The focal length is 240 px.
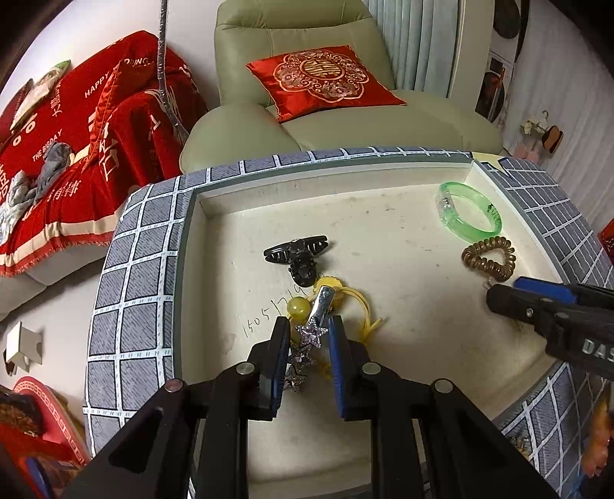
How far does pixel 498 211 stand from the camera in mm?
185

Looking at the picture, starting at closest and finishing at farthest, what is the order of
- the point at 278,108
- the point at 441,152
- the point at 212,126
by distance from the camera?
the point at 441,152, the point at 212,126, the point at 278,108

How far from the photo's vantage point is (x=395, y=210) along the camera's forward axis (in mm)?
192

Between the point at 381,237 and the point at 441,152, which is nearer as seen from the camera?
the point at 381,237

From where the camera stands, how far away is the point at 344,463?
0.297 ft

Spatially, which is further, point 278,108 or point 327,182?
point 278,108

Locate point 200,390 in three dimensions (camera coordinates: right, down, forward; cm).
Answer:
(-3.7, 4.4, 6.6)

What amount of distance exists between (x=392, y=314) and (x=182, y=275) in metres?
0.130

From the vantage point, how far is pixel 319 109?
0.564 m

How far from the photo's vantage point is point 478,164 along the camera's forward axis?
19.6 centimetres

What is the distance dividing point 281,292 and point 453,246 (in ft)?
0.464

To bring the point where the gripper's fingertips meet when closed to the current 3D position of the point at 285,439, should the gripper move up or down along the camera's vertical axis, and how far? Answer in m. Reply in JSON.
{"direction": "down", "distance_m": 0.059}

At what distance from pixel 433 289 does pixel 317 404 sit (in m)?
0.106

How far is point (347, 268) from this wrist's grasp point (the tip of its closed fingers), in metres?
0.050

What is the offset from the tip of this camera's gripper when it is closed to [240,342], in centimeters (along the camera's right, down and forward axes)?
(-4.1, 1.3, 0.1)

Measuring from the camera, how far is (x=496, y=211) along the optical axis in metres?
0.179

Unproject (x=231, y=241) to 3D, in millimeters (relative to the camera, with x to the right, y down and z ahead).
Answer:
(-60, -17, 177)

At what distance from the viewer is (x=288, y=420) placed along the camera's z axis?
0.106 m

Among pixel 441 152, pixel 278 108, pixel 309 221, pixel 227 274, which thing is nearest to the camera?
pixel 227 274

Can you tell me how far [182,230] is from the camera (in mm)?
142

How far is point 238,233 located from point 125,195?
1.932 feet

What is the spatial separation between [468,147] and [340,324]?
2.242ft

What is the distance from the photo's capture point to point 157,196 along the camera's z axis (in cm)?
21.5

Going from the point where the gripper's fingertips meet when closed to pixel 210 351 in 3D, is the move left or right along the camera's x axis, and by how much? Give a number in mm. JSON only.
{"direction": "left", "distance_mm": 59}

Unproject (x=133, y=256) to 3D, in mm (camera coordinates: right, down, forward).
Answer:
(-160, -5, 172)

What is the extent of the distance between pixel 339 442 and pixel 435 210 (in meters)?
0.199
